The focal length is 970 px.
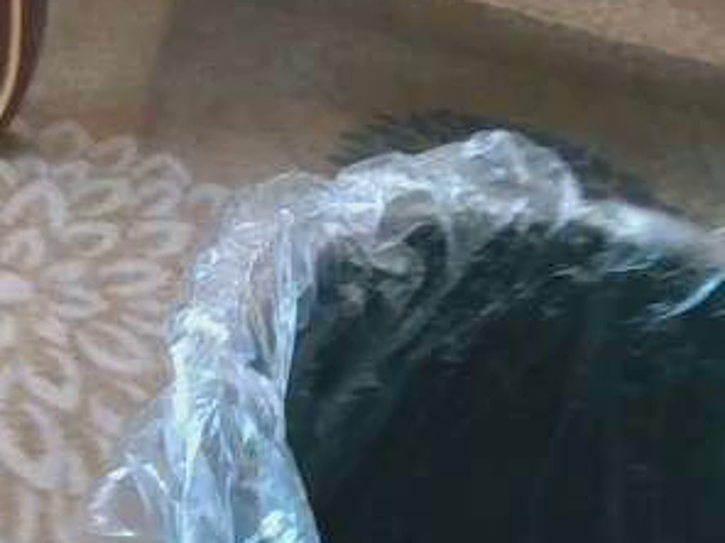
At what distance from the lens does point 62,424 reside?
524 millimetres

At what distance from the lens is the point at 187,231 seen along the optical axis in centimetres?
71.4

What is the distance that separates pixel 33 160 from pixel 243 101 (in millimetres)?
243

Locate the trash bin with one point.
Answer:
(628, 509)

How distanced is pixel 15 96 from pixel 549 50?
0.77 metres

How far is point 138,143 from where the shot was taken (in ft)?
2.60

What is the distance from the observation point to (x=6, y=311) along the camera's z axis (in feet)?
1.91

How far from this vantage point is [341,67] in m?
1.04

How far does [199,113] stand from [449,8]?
531 mm

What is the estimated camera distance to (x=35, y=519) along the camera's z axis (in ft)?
1.53

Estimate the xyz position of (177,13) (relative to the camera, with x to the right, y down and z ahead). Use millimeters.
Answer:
(-195, -269, 1024)

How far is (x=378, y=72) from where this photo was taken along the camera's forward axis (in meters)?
1.05

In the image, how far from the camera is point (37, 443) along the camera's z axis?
19.93 inches

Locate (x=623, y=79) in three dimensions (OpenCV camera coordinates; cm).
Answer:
(31.4, -23.2, 126.0)
